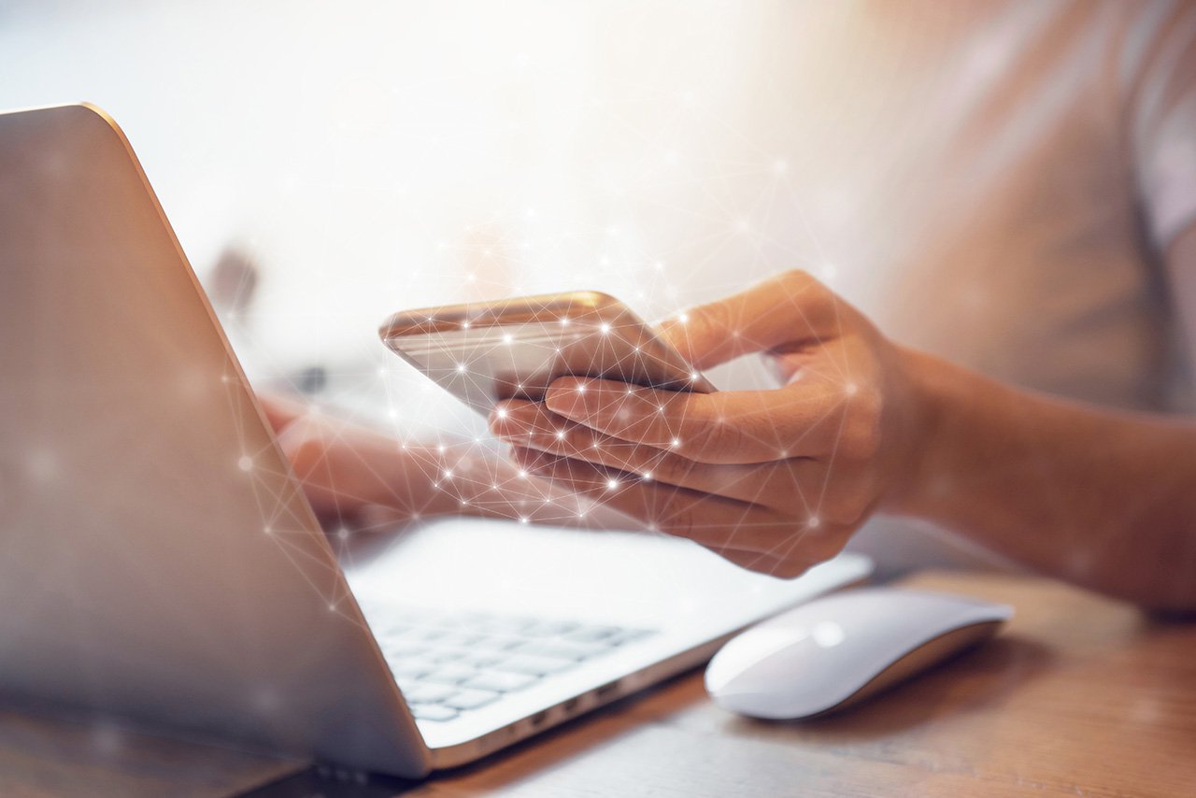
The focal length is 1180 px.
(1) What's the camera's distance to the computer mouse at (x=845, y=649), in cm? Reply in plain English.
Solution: Looking through the camera, the computer mouse at (x=845, y=649) is about 38.3 cm away.
